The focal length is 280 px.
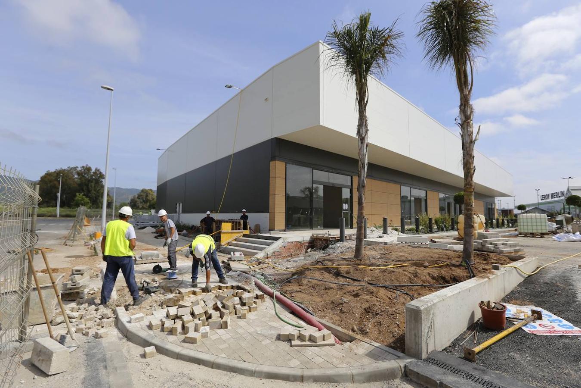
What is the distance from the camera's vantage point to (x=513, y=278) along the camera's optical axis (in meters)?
6.04

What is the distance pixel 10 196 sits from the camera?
3.20 meters

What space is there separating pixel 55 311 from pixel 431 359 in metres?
5.99

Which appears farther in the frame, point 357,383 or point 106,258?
point 106,258

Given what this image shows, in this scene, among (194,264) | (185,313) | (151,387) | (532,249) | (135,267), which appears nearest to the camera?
(151,387)

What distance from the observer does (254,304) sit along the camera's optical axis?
17.4 ft

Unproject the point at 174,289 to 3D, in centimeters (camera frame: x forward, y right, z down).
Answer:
(614, -252, 209)

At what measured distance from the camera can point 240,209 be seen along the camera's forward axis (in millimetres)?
17656

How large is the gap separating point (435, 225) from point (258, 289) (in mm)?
18505

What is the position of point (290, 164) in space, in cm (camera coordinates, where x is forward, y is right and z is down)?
(1588, 1, -166)

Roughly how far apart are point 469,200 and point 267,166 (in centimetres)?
1083

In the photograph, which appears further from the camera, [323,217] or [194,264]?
[323,217]

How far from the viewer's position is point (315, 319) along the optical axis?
463 centimetres

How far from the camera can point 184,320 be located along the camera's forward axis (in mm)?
4211

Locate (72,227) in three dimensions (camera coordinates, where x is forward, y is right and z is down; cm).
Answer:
(1619, -1252, 192)

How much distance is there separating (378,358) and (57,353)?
3710 millimetres

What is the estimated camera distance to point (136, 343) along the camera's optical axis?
4.03m

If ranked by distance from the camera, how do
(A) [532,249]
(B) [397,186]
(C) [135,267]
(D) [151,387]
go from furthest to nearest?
(B) [397,186]
(A) [532,249]
(C) [135,267]
(D) [151,387]

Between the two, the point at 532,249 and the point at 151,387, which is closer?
the point at 151,387

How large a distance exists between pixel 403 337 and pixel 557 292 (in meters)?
4.09

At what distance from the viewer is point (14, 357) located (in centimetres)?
331

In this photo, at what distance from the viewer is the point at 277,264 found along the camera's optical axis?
9.66 meters

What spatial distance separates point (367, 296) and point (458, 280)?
208 cm
